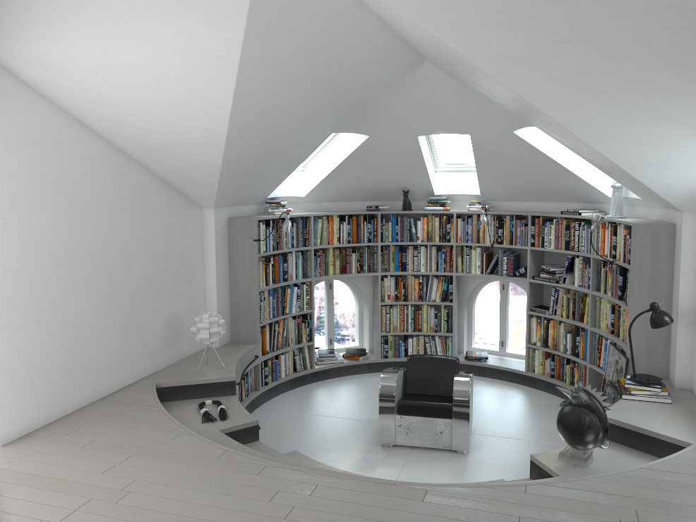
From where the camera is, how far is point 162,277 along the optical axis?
5.84 m

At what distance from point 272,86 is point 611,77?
219cm

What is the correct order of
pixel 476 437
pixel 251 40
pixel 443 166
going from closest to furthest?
pixel 251 40
pixel 476 437
pixel 443 166

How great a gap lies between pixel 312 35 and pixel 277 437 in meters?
3.78

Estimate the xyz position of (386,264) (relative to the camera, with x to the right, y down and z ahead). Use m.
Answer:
(0.49, 0.04, 7.90)

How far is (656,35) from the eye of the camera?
3.01 metres

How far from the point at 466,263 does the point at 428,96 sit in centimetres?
237

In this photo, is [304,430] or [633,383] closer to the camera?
[633,383]

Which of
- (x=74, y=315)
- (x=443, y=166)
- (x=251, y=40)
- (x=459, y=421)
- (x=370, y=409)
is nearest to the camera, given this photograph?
(x=251, y=40)

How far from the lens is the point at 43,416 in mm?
4557

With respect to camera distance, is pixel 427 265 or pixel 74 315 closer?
pixel 74 315

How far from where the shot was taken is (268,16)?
338 centimetres

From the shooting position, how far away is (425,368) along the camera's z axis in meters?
6.13

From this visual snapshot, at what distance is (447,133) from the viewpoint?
6.72 metres

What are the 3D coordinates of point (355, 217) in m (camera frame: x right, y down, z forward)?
(0.09, -0.54, 7.68)

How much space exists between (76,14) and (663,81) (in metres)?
3.25

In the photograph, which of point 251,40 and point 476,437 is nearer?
point 251,40

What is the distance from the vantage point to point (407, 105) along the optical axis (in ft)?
20.8

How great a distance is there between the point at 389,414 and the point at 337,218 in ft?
9.02

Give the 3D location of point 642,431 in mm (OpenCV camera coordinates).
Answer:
(2080, 1203, 4429)

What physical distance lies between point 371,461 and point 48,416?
2633mm

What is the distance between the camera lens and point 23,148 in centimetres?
427

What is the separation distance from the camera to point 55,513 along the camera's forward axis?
3368mm
